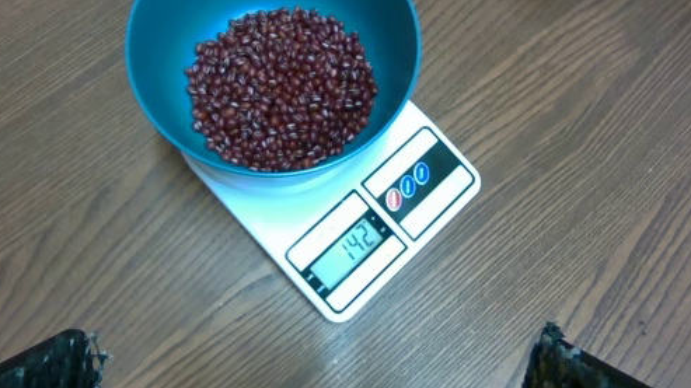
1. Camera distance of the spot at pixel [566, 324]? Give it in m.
Looks like 0.331 m.
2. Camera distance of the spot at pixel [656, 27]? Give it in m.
Looks like 0.409 m.
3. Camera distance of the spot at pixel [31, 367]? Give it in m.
Looks like 0.073 m.
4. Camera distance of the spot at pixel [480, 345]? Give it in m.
Looks like 0.320 m.
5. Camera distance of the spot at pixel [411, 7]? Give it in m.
Looks like 0.268 m.
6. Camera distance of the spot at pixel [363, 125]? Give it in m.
Looks like 0.301 m.
